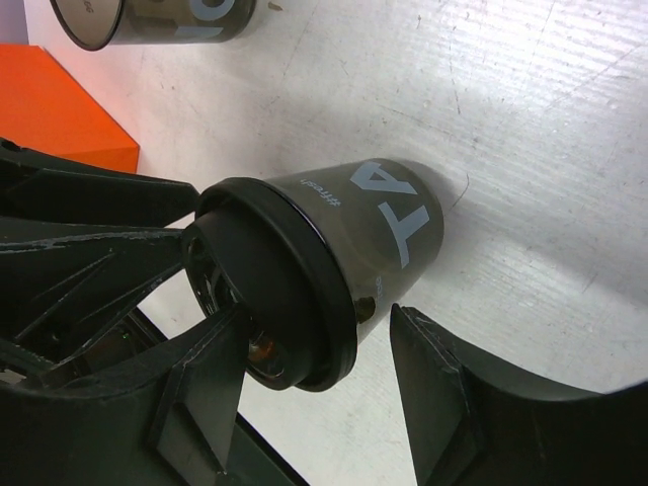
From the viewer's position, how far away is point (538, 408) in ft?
0.16

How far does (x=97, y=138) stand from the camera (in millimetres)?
353

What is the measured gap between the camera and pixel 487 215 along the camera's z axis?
0.19 meters

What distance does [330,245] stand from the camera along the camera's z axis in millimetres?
131

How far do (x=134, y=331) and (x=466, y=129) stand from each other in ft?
1.46

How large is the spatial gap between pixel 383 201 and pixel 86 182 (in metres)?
0.13

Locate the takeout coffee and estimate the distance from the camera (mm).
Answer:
[334, 243], 133 mm

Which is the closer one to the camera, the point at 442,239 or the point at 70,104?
the point at 442,239

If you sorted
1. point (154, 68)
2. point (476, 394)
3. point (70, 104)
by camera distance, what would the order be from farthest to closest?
point (70, 104) → point (154, 68) → point (476, 394)

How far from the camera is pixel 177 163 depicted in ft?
1.11

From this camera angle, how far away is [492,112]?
0.18 metres

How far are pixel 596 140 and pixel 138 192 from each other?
20.1cm

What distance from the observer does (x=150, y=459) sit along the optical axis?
6.3cm

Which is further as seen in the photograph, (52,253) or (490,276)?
(490,276)

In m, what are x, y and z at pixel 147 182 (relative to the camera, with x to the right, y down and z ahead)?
(-0.082, -0.028, 0.187)

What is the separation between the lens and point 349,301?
0.13 meters

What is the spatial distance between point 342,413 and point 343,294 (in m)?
0.20

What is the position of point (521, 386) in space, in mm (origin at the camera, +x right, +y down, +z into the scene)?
(34, 25, 67)
